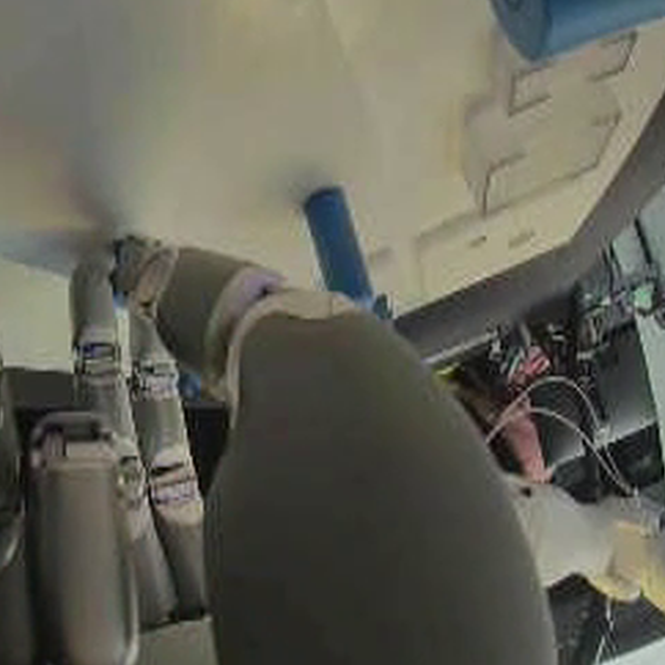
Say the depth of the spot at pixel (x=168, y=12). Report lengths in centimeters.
6.6 centimetres
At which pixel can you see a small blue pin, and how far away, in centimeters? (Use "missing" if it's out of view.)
(x=333, y=243), 13.0 centimetres
